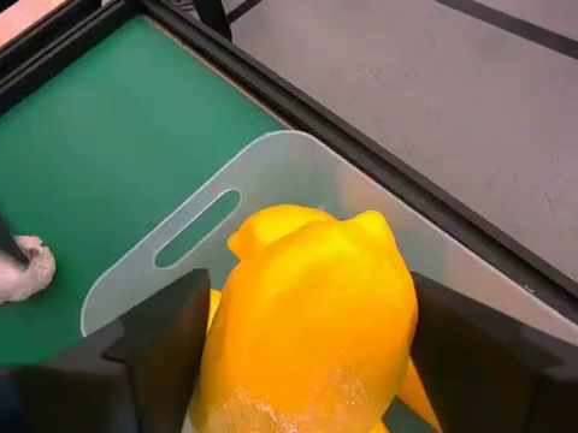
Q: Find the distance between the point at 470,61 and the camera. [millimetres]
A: 1264 mm.
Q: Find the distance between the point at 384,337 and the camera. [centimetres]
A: 8.2 cm.
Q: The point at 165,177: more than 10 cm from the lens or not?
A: Yes.
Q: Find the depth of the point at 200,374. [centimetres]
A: 8.8 cm.
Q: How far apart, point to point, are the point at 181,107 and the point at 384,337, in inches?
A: 11.7 in.
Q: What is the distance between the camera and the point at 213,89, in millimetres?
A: 333 mm.
